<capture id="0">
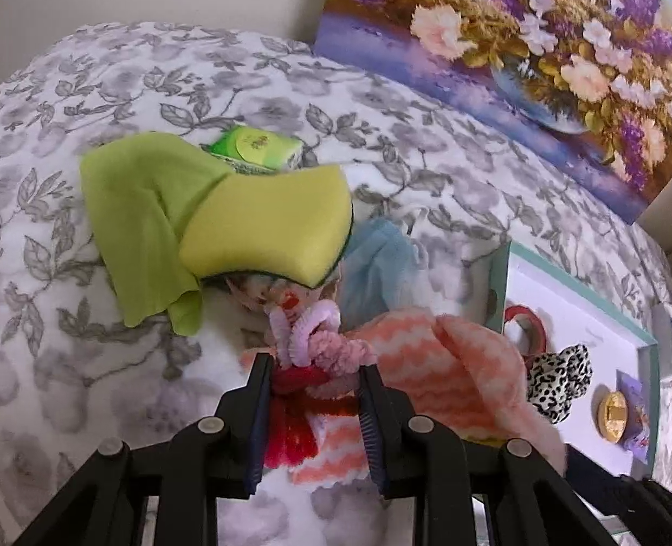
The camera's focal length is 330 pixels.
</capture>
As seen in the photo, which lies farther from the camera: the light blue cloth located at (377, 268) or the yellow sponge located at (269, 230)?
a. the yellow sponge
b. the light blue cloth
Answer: b
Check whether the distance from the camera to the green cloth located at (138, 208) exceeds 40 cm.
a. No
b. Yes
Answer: a
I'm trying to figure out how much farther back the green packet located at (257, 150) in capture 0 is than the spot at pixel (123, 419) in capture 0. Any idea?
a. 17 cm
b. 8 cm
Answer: b
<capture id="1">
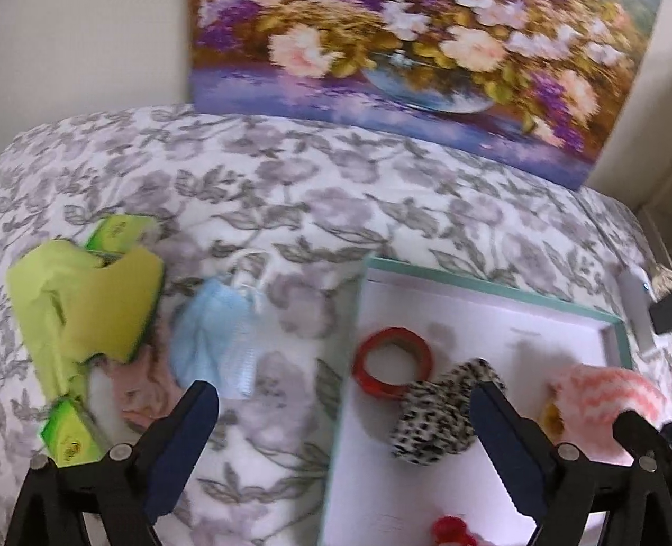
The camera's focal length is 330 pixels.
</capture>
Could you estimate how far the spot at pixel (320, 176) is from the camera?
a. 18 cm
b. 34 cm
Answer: b
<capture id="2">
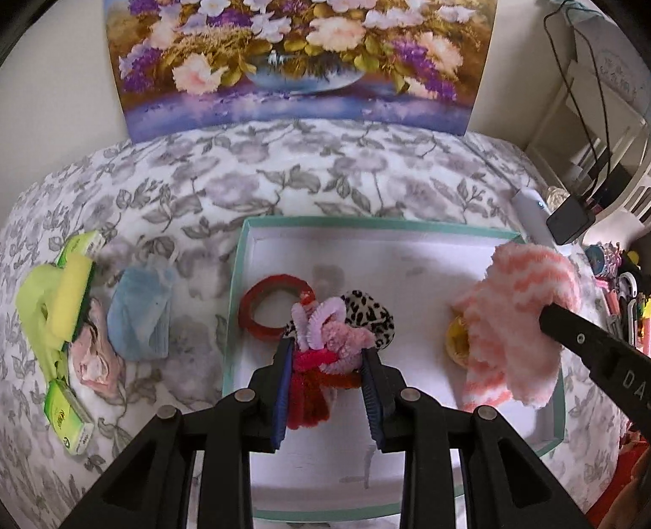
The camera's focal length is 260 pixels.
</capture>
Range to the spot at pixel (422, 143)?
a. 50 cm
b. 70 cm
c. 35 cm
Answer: c
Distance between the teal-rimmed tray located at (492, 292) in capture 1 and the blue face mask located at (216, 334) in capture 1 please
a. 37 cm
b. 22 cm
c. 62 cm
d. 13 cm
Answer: b
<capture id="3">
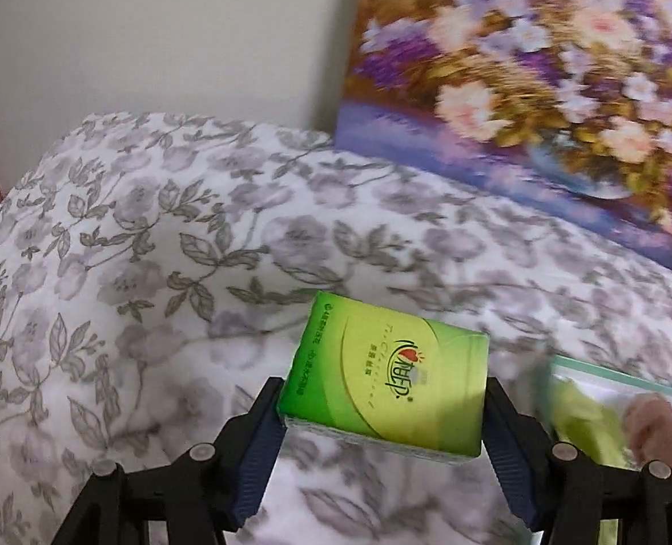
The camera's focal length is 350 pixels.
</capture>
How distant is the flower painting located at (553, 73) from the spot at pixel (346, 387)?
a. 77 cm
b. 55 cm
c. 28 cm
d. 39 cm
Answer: d
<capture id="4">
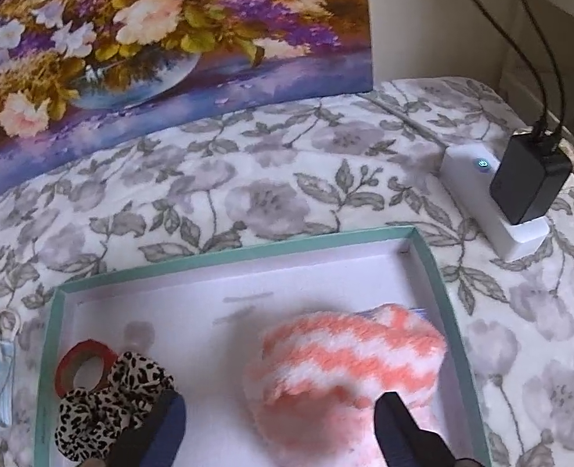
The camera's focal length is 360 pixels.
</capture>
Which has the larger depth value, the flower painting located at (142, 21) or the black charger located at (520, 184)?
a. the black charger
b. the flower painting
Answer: b
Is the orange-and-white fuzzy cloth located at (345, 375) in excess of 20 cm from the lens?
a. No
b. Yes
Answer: a
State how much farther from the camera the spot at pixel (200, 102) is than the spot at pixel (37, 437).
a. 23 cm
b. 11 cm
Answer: a
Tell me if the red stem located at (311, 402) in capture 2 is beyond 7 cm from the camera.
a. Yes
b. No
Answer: a
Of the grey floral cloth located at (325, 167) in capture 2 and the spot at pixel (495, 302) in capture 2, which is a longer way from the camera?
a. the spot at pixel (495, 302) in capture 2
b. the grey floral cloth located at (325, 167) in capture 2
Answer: b
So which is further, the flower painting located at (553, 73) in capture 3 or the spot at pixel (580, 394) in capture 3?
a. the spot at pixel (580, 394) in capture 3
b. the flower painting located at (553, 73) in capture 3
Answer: b
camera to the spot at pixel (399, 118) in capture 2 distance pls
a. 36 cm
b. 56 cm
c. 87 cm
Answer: a
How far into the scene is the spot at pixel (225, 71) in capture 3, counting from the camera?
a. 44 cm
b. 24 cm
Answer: a
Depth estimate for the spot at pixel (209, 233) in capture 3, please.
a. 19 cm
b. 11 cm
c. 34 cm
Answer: c
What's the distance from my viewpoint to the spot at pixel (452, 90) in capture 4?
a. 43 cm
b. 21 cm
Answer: a
